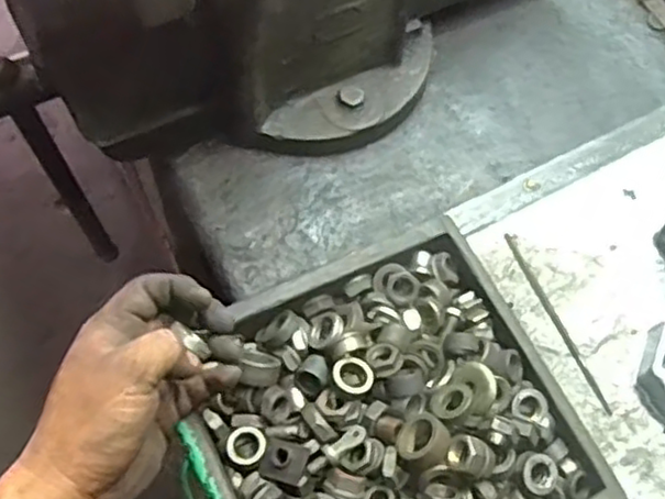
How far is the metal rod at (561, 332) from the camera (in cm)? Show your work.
Edges: (506, 232), (608, 415)
Physical size ≈ 18.4 cm
Apparent size = √((608 - 506)² + (415 - 232)²) = 210 px
Focal length ≈ 740 px
Depth = focal length · physical size / apparent size = 740 · 18.4 / 210 = 64.8 cm
